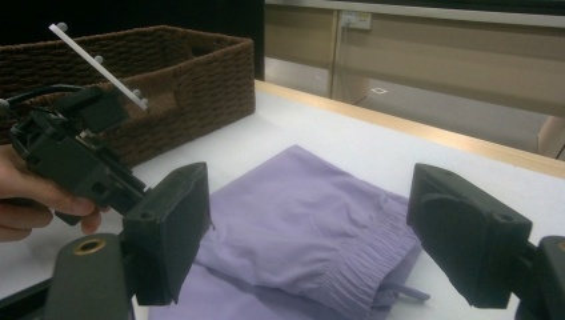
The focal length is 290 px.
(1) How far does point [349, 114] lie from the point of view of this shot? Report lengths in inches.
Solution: 22.2 in
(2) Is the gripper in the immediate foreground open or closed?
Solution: It is open.
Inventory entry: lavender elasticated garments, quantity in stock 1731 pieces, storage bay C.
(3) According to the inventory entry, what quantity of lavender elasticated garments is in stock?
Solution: The inventory entry records 1731 pieces in stock.
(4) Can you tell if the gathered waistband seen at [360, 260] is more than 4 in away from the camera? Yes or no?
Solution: Yes
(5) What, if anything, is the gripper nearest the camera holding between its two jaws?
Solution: It is holding nothing.
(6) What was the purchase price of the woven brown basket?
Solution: The photo cannot show its price.
